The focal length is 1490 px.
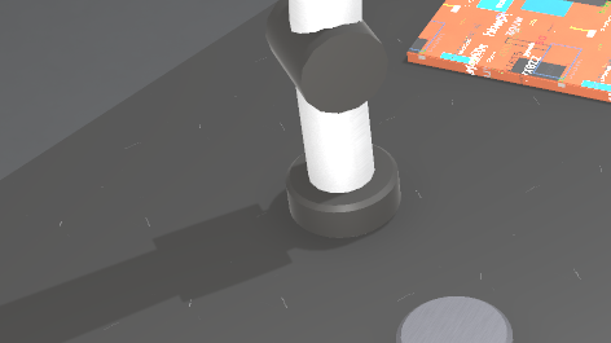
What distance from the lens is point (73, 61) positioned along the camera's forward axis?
9.090 ft

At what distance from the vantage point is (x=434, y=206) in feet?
4.074

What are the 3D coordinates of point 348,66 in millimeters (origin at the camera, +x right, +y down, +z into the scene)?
(33, -79, 1127)

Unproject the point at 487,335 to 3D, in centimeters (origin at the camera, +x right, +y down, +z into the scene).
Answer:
(13.1, 11.8, 107.0)

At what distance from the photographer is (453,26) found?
1.426 metres

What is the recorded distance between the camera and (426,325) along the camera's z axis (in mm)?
1085

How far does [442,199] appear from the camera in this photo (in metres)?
1.247

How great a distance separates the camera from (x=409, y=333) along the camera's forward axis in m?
1.081

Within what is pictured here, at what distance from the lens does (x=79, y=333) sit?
3.844ft

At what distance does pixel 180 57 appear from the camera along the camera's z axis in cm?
274.2
